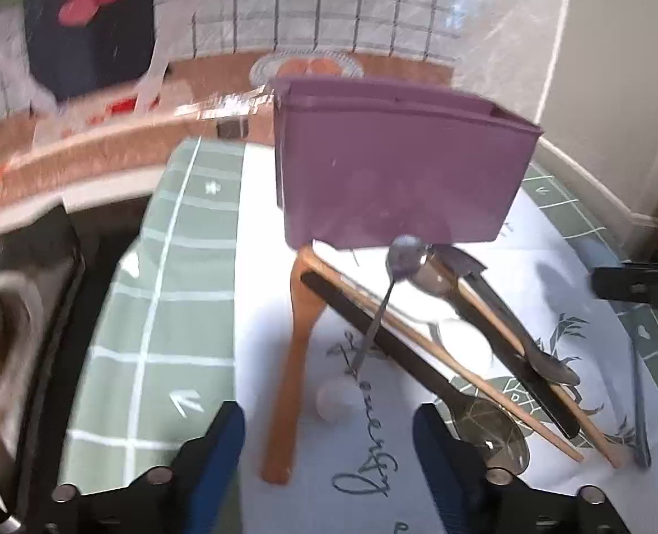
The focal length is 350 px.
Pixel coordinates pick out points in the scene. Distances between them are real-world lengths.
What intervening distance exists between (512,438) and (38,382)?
10.29 inches

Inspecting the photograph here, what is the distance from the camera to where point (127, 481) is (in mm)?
106

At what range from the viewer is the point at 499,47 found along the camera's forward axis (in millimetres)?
321

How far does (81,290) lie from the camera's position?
0.630 feet

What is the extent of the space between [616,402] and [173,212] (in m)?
0.35

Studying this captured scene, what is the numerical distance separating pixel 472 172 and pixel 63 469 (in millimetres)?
288

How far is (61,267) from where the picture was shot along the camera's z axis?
0.641 ft

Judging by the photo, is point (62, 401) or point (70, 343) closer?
point (62, 401)

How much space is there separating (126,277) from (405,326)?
0.569 feet

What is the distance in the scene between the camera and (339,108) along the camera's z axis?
0.566 ft

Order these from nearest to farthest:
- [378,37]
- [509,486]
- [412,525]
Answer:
[509,486] → [412,525] → [378,37]

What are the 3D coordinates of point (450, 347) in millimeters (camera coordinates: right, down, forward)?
(70, 45, 186)

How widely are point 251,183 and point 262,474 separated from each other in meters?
0.24

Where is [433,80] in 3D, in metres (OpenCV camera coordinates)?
(0.120, -0.222, 0.348)

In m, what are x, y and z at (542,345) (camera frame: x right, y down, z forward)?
(0.141, 0.047, 0.191)

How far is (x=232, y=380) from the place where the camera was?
0.16 metres

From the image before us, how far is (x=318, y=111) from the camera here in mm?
172

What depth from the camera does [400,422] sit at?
15.0cm

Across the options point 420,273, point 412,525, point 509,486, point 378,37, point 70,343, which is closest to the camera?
point 509,486

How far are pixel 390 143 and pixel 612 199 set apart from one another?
0.954 feet

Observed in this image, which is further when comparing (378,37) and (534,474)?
(378,37)

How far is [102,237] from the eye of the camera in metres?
0.24

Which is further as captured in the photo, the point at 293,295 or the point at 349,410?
the point at 293,295
